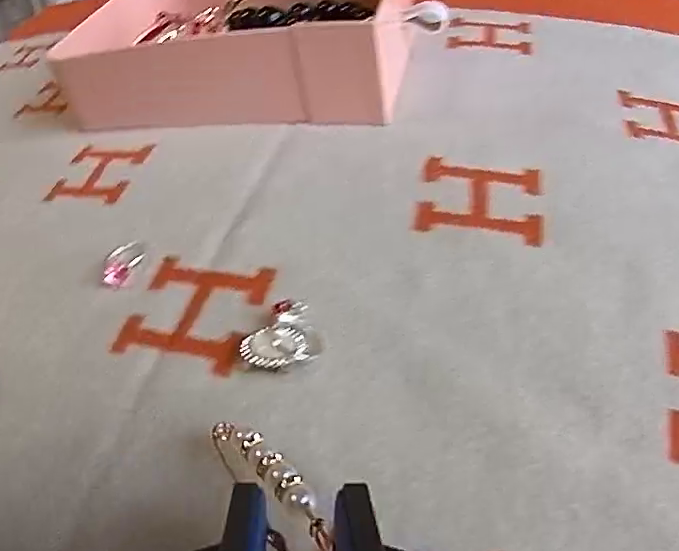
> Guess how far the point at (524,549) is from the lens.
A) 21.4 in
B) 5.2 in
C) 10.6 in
B) 5.2 in
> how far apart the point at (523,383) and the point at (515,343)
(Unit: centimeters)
1.4 cm.
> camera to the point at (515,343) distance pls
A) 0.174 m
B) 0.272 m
A) 0.174 m
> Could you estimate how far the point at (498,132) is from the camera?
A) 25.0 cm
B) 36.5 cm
A) 25.0 cm
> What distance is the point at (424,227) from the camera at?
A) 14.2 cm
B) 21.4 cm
B) 21.4 cm
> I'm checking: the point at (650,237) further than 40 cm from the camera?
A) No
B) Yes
A) No
